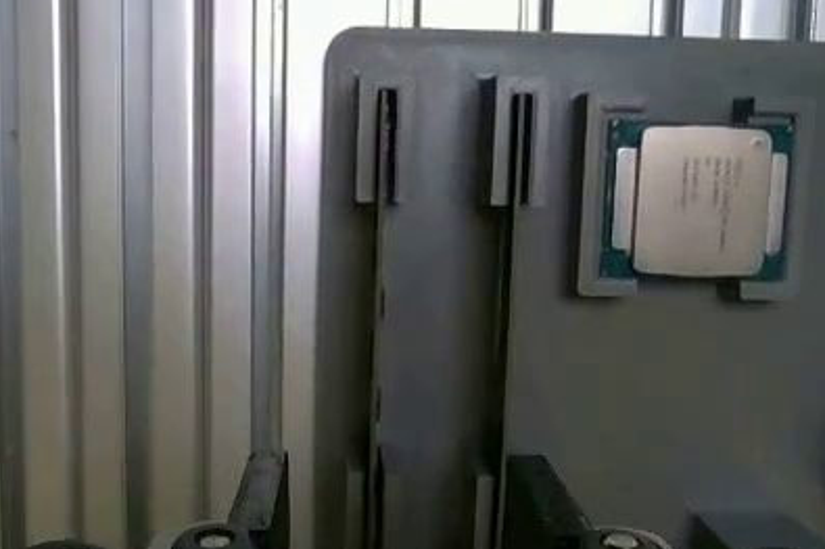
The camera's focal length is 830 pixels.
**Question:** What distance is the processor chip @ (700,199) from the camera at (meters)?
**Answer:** 0.229 m or so.

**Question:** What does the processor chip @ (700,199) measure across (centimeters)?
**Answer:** Maybe 3.8 cm.

